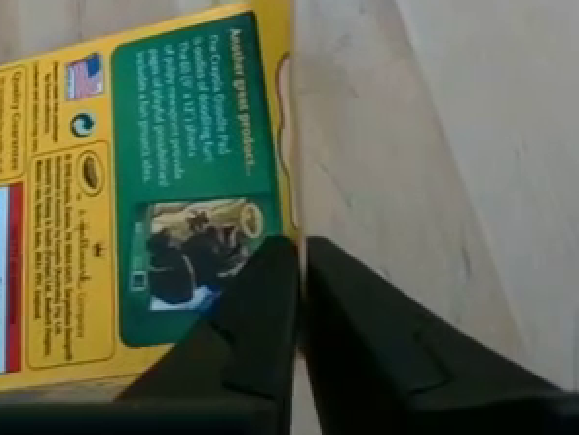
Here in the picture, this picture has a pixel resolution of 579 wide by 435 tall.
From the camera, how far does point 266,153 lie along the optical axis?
11.6cm

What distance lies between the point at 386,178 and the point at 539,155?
26 mm

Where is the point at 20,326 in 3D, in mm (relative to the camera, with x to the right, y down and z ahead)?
(-52, 21, 122)

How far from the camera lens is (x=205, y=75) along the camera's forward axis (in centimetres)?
12.4

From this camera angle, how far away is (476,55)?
12.0 cm

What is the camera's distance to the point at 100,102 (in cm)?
12.9

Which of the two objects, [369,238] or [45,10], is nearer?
[369,238]

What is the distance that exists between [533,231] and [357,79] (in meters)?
0.043

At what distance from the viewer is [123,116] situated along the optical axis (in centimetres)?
12.7

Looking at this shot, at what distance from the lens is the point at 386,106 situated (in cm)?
12.3

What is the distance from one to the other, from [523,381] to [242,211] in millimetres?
60

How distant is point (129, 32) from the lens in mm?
133

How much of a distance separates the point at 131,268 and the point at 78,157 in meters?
0.027

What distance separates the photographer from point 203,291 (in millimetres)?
113

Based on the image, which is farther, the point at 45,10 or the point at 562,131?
the point at 45,10

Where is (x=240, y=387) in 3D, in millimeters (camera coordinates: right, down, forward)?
(-5, 16, 62)
